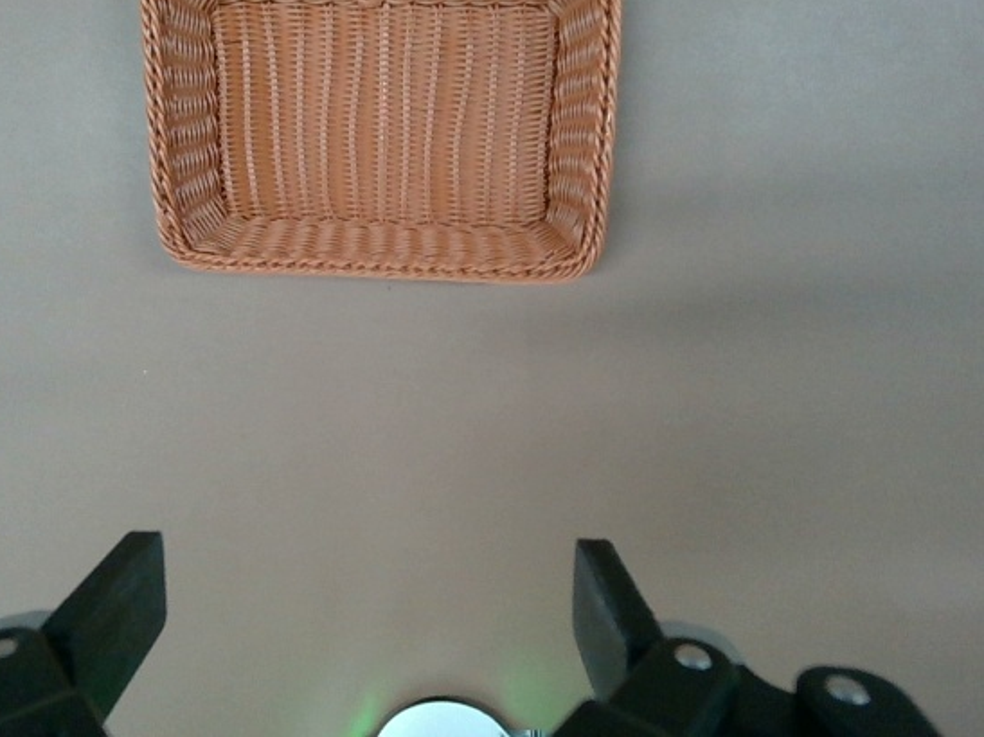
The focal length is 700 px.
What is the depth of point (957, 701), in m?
0.680
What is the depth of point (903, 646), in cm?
66.8
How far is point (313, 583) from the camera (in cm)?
67.9
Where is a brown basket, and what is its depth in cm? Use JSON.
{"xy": [378, 103], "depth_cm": 56.4}
